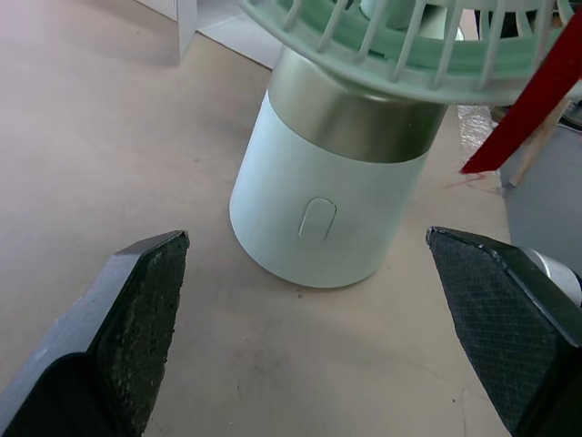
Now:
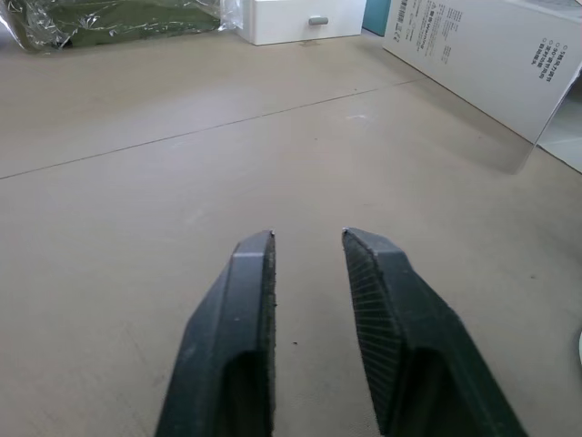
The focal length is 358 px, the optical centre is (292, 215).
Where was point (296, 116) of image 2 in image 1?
hidden
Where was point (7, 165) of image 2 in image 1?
out of view
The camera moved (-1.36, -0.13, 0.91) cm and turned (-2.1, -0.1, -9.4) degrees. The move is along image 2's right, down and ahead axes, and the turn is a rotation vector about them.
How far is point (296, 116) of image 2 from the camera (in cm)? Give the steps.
Match in image 1: hidden, so can't triangulate
Estimated depth ≈ 27.2 cm
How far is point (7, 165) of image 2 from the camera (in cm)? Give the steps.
Match in image 1: out of view, so can't triangulate
Estimated depth ≈ 20.0 cm
